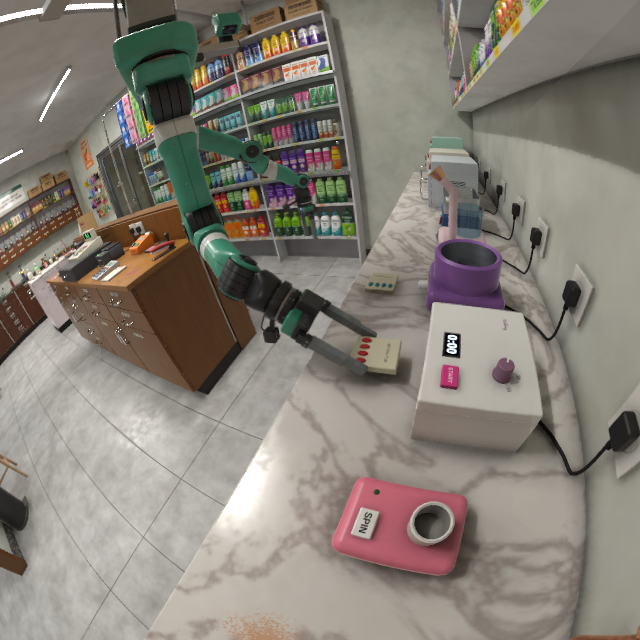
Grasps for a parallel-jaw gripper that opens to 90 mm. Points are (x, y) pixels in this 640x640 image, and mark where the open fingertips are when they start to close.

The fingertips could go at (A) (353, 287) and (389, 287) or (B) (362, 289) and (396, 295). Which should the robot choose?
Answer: B

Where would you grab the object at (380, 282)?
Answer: [[367, 280], [400, 284]]

